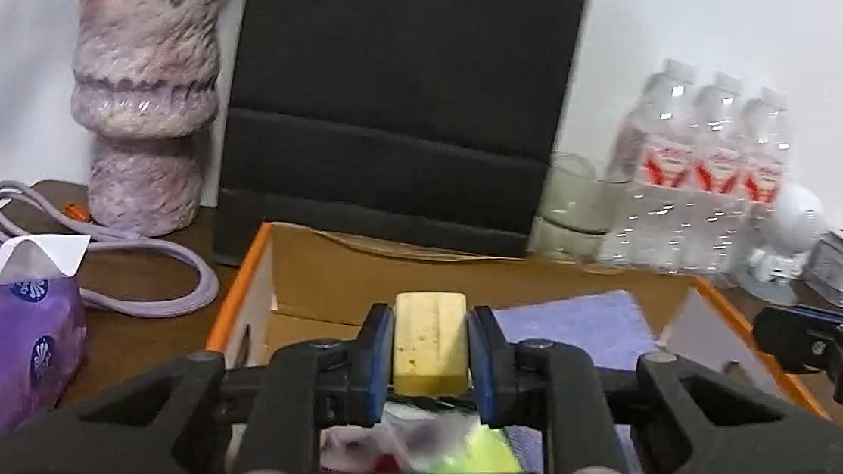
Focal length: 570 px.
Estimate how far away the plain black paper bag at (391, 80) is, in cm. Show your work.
Physical size: about 24.6 cm
Edges: (237, 50), (560, 113)
Size in the image = sqrt((560 - 237)^2 + (113 - 50)^2) = 329 px
Distance = focal length * physical size / size in the image = 570 * 24.6 / 329 = 42.6 cm
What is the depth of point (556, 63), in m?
0.409
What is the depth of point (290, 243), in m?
0.366
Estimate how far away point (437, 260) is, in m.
0.377
